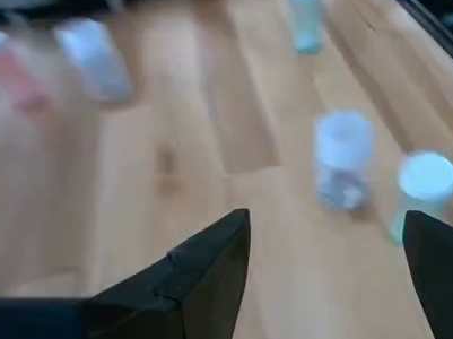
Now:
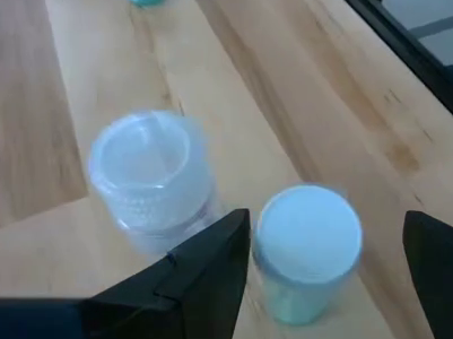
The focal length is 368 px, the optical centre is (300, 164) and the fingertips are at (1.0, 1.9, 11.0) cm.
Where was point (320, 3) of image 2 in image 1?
[426, 53]
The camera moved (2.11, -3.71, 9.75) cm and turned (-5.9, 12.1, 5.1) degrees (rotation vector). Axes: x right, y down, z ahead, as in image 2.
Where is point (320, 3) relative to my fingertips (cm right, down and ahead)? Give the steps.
Same point in image 1: (426, 53)
Lens distortion: small, but there's too little parallax to triangulate reliably
Depth by eye ≈ 24.5 cm
Right of the camera = (x - centre x) · depth / focal length = (320 - 300) · 24.5 / 368 = 1.3 cm
Down from the camera = (y - centre y) · depth / focal length = (3 - 164) · 24.5 / 368 = -10.7 cm
From the fingertips = (right, down, depth) - fingertips = (1.3, -10.7, 24.5) - (1.0, 1.9, 11.0) = (0.3, -12.6, 13.5) cm
Between the fingers? no
